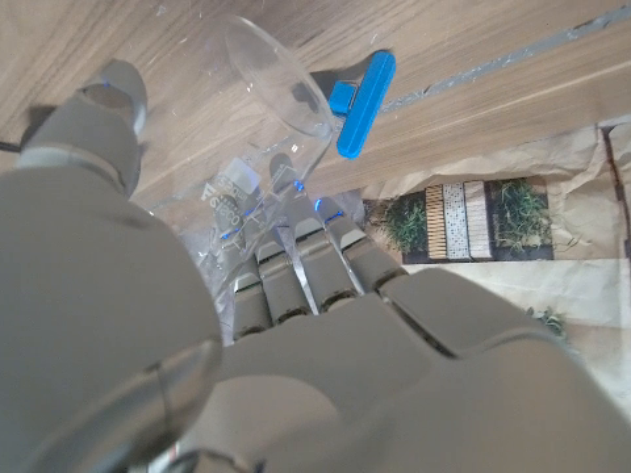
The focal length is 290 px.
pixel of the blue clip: (352, 101)
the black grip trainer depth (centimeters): Black grip trainer not visible.
